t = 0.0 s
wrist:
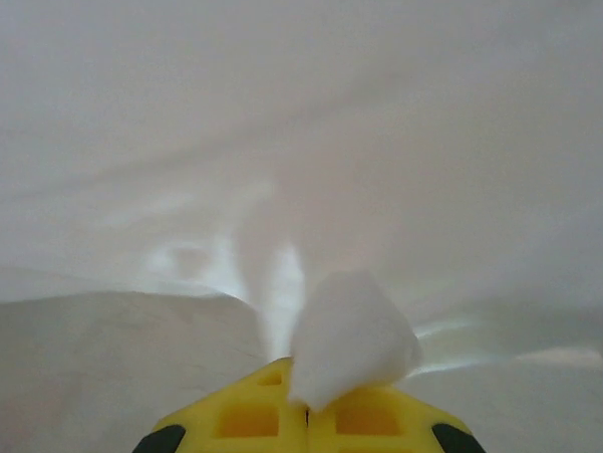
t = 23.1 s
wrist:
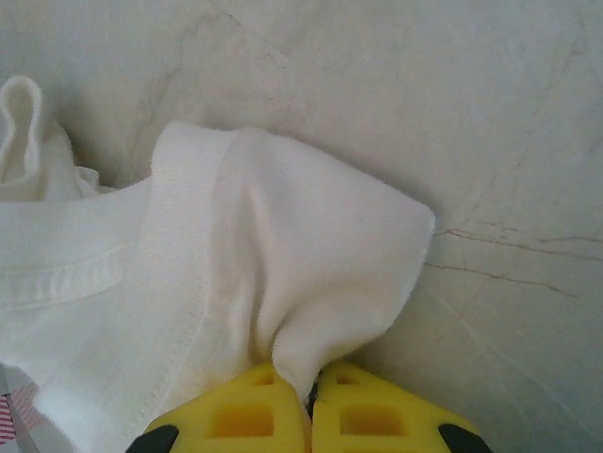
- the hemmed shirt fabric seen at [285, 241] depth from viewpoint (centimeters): 7.9
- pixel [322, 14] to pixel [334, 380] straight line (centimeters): 7.2
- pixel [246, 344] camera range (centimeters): 8.5
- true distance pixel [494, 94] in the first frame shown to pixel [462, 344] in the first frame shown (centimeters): 9.4
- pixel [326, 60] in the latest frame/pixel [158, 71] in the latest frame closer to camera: pixel [326, 60] in the latest frame
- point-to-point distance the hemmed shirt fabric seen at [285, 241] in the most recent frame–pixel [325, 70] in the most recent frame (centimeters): 3.5
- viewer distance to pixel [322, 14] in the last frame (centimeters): 7.7
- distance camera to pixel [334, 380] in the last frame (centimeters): 7.9
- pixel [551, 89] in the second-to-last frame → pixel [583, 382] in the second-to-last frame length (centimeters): 10.0
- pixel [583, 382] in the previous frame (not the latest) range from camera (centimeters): 13.7
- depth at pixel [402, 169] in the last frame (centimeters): 7.2
